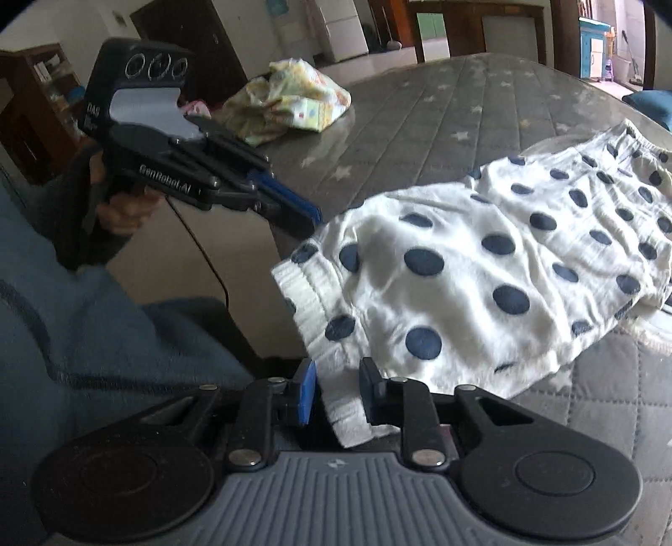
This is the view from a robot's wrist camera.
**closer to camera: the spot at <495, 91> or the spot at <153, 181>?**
spot at <153, 181>

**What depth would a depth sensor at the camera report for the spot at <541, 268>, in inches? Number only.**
7

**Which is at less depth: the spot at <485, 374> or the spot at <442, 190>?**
spot at <485, 374>

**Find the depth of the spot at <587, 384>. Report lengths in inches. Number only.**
6

